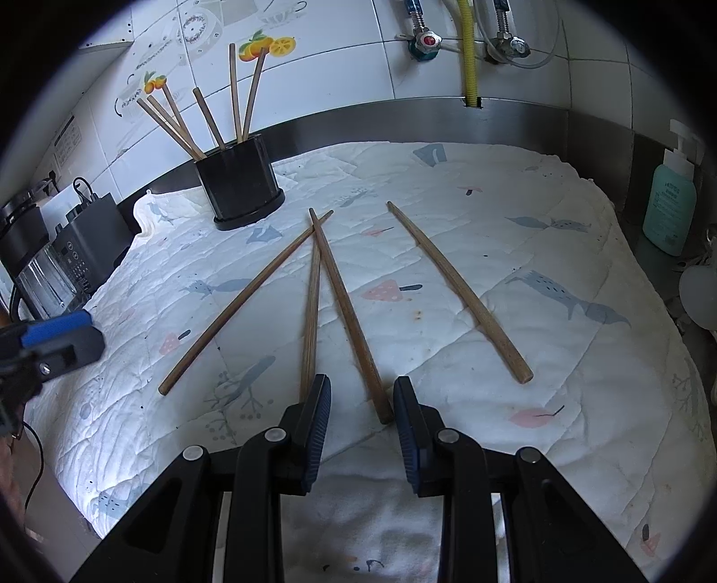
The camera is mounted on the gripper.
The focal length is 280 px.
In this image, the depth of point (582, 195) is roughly 215 mm.
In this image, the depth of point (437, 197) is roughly 279 mm.
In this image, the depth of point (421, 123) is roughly 341 mm.
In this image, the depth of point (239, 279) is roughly 234 mm.
